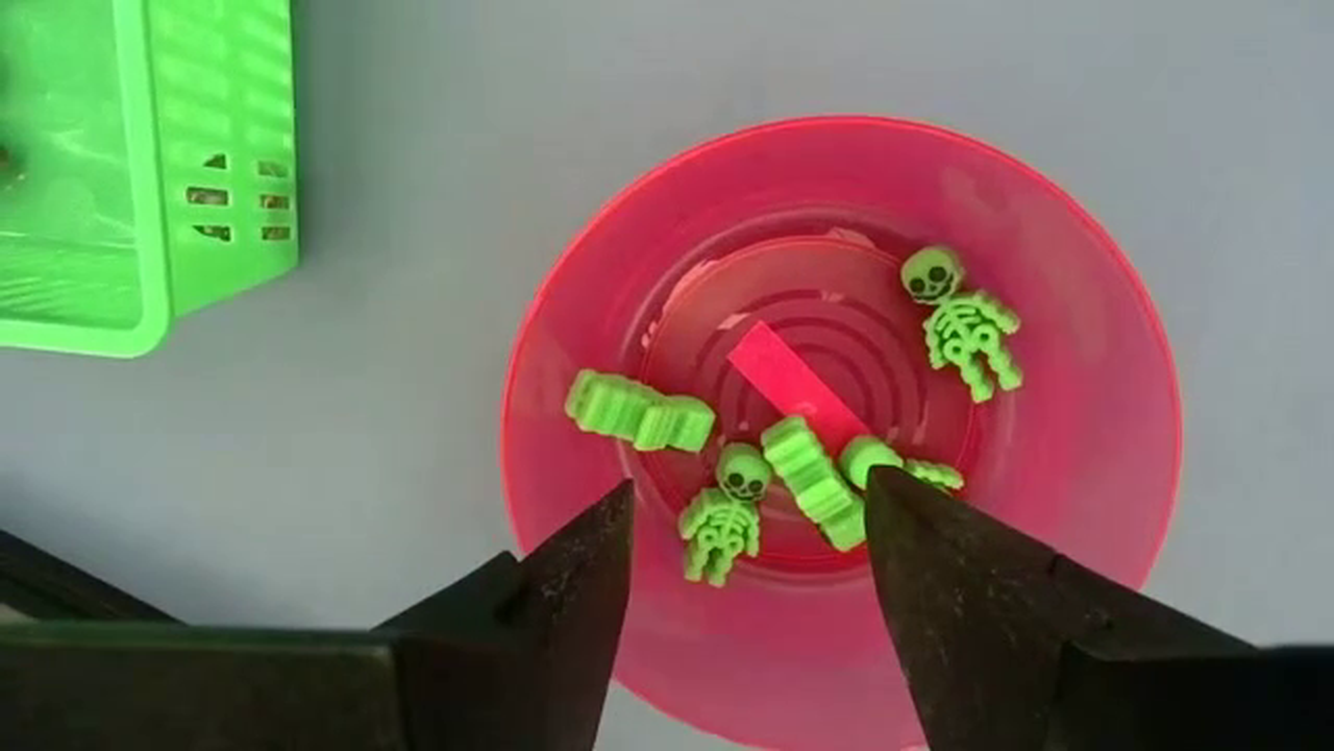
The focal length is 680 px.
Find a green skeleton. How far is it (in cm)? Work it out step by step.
Pixel: (970, 324)
Edge pixels: (903, 269), (1018, 385)
Size in pixels = sqrt((1018 - 903)^2 + (385 - 269)^2) = 163 px
Real size ≈ 3.3 cm
Depth = focal length * real size / size in pixels = 680 * 3.3 / 163 = 13.8 cm
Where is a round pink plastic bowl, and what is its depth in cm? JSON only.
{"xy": [766, 230], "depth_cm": 15.0}
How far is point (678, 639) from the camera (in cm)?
14.7
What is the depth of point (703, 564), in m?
0.160
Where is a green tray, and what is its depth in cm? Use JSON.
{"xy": [146, 82], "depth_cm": 10.7}
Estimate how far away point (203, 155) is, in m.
0.123
